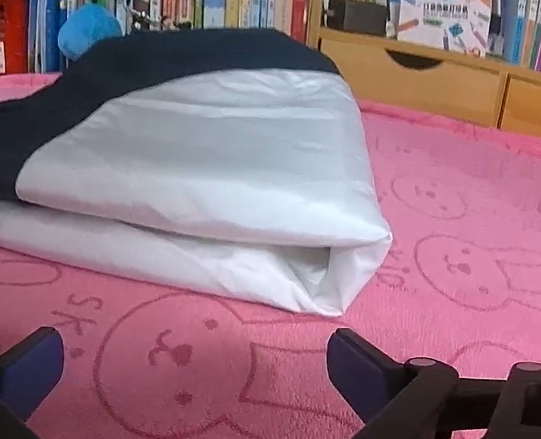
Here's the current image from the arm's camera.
Operator: Tell me how much more distant the surface at (76, 171) is than the surface at (145, 394). I need it in inches.
Robot: Approximately 1.7 inches.
Operator: Depth reading at the surface at (513, 324)? I need it in inches.
Robot: Approximately 9.0 inches.
Operator: Distance of the surface at (230, 244) from camera < 6 inches? Answer yes or no.
Robot: No.
Operator: Give me the range from the camera to the surface at (400, 340). I need it in inches.
Robot: Approximately 8.2 inches.
Operator: Of the two, the surface at (149, 173) and the surface at (296, 436), which one is farther back?
Robot: The surface at (149, 173).
Operator: How far is the surface at (145, 394) to the surface at (230, 244)? I need it in inches.
Robot: Approximately 2.9 inches.
